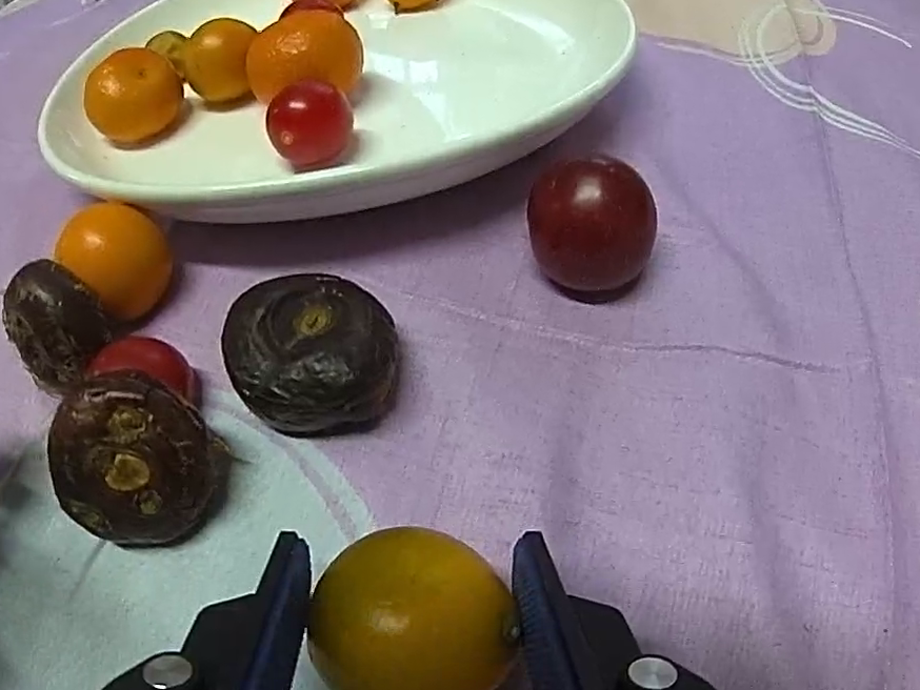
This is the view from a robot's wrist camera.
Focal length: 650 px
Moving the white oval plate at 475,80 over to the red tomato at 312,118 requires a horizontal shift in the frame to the left.
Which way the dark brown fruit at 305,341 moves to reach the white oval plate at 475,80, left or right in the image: right.
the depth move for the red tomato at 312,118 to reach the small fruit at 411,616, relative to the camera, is closer
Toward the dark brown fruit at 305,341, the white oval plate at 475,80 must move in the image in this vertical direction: down.
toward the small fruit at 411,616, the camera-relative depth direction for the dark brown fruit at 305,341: closer
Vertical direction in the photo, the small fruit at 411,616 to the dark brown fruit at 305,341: up.
